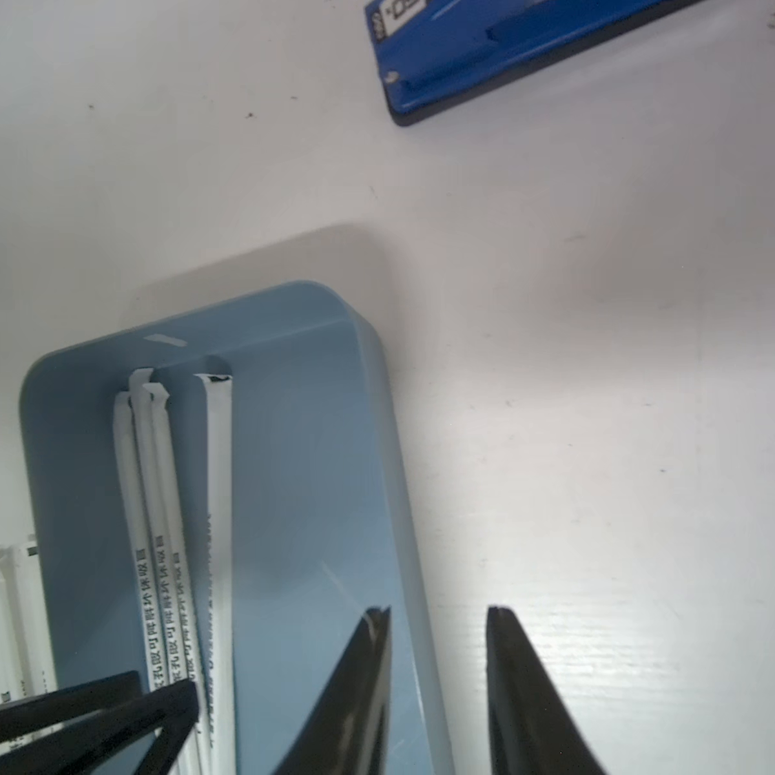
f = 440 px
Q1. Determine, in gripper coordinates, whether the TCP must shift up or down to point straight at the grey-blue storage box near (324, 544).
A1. Down.

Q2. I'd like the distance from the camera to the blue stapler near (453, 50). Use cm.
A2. 17.3 centimetres.

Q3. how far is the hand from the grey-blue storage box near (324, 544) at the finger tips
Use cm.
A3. 12.7 centimetres.

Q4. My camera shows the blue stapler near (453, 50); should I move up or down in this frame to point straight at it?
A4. Up.

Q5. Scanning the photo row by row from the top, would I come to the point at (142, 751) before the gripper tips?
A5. No.

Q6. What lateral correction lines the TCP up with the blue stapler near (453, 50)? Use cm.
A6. Right: 1.0 centimetres.

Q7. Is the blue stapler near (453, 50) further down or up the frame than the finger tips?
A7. Up.

